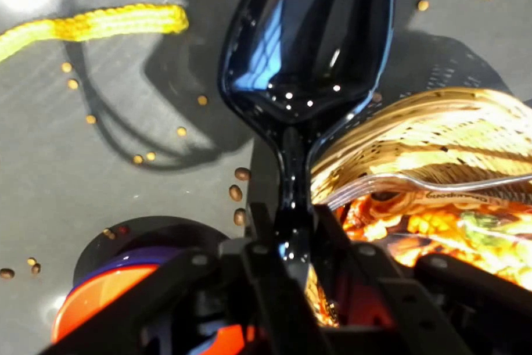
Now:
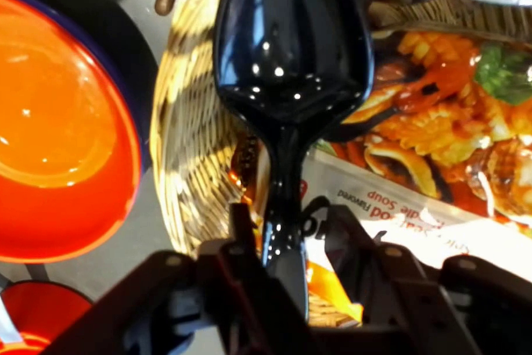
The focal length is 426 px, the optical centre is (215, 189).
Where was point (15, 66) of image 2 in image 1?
hidden
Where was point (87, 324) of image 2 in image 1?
on the gripper
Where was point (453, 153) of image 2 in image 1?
hidden
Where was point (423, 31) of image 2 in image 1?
[420, 214]
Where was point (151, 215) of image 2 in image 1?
hidden
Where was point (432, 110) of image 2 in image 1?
hidden
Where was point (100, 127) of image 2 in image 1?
hidden
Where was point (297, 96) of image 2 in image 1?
moved
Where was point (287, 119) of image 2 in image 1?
moved
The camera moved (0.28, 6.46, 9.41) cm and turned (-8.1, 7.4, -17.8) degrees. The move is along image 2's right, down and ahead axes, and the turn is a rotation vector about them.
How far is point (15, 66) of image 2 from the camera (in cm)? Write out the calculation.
In image 1: hidden, so can't triangulate
Depth ≈ 22.0 cm
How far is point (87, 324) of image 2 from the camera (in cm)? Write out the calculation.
In image 1: it moves with the camera, so can't triangulate
Depth ≈ 9.2 cm
